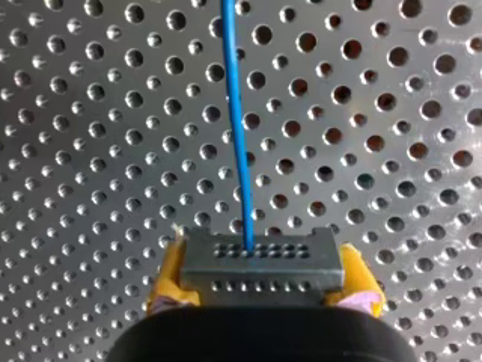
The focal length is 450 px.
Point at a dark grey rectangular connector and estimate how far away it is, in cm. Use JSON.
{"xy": [285, 275], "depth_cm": 11.2}
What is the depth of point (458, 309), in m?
0.247
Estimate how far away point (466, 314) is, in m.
0.248
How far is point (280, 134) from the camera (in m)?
0.222
